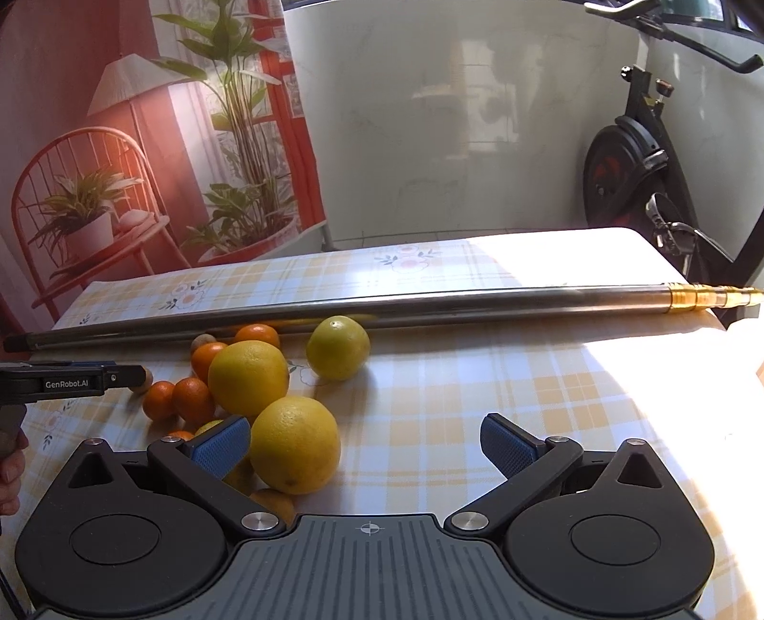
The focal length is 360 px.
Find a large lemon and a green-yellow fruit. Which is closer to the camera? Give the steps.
Large lemon: at (295, 436), depth ~ 18.2 cm
Green-yellow fruit: at (338, 347), depth ~ 24.6 cm
Comparison: 18.2 < 24.6
Closer to the camera: large lemon
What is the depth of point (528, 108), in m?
1.011
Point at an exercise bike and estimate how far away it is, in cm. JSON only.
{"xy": [635, 183], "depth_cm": 71.4}
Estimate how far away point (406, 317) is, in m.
0.288
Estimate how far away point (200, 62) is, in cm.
65.4
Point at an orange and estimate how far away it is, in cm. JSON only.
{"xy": [192, 399], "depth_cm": 23.8}
